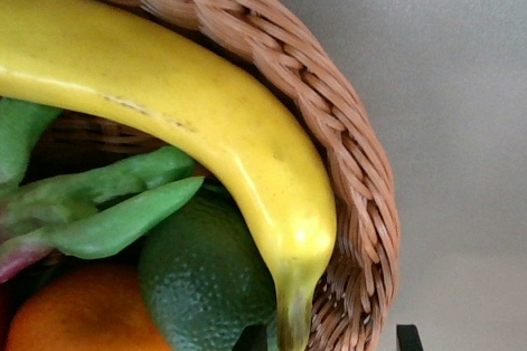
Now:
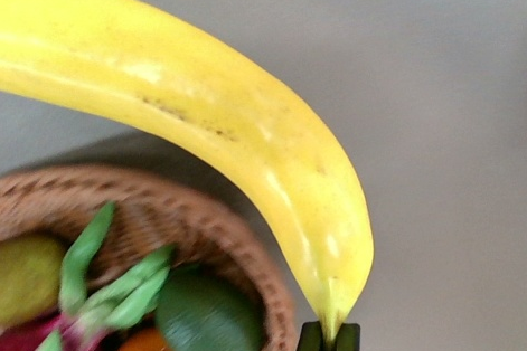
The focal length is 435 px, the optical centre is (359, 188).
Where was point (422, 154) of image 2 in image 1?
out of view
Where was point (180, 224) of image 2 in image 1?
hidden
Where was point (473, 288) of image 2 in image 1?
out of view
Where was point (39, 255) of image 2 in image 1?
out of view
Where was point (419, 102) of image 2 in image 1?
out of view
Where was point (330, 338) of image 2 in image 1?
on the gripper
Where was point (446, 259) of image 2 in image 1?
out of view
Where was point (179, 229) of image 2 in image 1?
hidden
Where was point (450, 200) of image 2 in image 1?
out of view
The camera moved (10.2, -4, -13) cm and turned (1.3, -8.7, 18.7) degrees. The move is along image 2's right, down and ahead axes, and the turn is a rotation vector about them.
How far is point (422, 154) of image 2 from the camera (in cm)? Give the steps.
Same point in image 1: out of view, so can't triangulate
Depth ≈ 33.2 cm
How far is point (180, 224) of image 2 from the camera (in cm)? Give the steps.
Same point in image 1: hidden, so can't triangulate
Depth ≈ 32.4 cm
